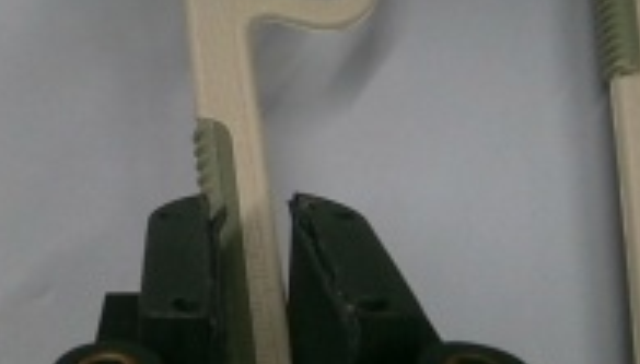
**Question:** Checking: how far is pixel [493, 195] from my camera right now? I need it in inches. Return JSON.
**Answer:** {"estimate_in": 5.5}

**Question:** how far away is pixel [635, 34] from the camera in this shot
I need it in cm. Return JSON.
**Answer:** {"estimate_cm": 14.8}

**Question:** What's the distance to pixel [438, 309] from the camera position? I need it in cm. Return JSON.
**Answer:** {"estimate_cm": 12.8}

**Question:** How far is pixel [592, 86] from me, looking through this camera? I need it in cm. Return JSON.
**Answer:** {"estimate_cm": 14.6}

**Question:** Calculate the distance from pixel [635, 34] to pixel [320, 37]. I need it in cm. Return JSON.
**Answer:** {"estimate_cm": 5.8}

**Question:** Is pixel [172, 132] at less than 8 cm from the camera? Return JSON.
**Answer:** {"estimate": false}

